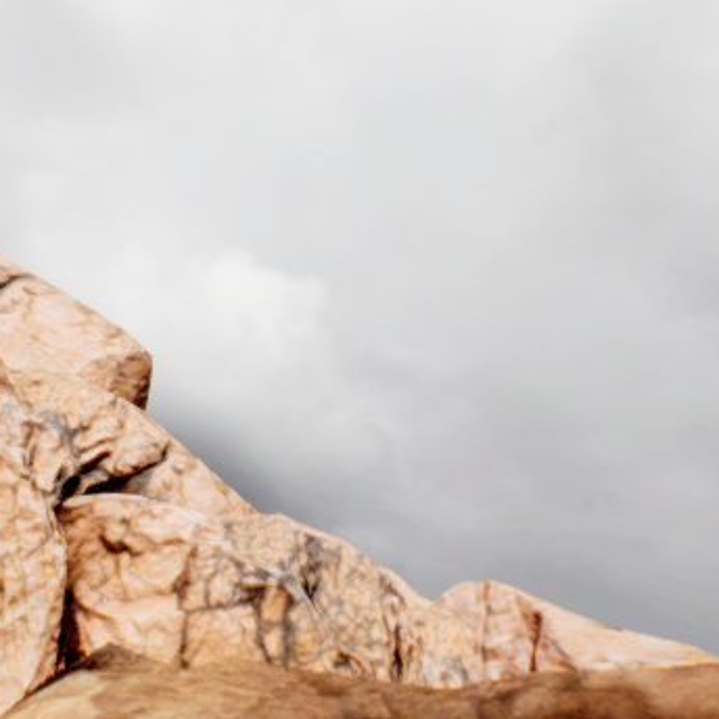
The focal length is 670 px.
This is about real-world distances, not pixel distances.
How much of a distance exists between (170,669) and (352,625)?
33.1 meters

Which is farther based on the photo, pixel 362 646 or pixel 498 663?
pixel 498 663

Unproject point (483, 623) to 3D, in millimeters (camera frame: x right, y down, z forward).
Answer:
(8372, 19161, 51421)

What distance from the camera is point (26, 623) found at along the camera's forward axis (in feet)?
85.0

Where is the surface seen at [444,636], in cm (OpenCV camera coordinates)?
(555, 2012, 5101)

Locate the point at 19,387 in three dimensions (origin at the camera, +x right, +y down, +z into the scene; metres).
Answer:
(-17.57, 1.48, 31.88)

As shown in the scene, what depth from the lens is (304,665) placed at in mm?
32071

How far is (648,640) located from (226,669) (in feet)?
159

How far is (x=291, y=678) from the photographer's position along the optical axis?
681cm

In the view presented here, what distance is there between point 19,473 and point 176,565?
8902 millimetres

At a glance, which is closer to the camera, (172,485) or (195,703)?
(195,703)

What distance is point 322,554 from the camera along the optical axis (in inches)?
1486

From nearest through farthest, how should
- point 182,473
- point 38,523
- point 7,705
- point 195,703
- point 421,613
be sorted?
1. point 195,703
2. point 7,705
3. point 38,523
4. point 182,473
5. point 421,613

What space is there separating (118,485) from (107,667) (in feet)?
109

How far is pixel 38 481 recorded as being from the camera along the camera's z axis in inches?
1200

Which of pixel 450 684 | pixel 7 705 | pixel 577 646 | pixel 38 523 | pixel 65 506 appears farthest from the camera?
pixel 450 684

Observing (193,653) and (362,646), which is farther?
(362,646)

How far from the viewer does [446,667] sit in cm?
4859

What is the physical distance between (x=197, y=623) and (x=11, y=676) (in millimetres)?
8390

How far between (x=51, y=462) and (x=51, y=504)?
204cm

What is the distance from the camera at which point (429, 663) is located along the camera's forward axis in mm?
46150

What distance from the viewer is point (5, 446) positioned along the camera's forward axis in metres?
27.9

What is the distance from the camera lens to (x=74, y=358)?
61794mm
